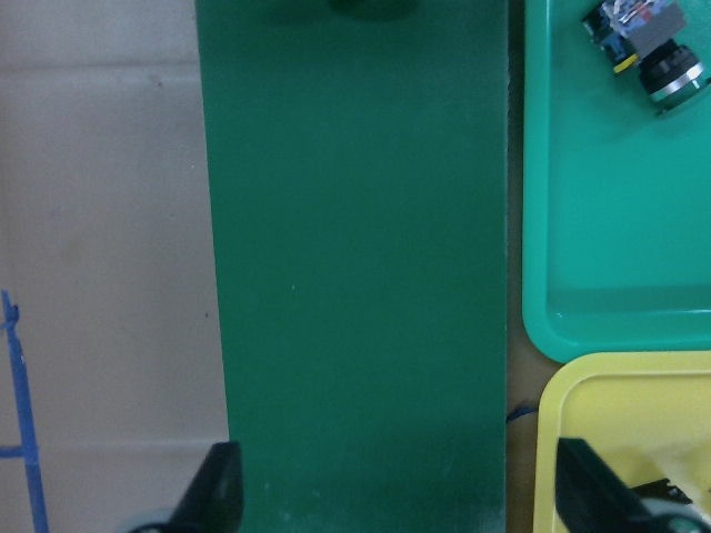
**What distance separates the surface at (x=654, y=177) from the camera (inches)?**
12.6

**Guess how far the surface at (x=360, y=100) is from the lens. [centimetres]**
24.8

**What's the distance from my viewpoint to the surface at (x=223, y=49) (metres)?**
0.244

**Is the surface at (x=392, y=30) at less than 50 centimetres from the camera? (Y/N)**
Y

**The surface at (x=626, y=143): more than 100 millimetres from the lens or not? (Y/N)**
Y

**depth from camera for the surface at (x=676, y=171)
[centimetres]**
32.0

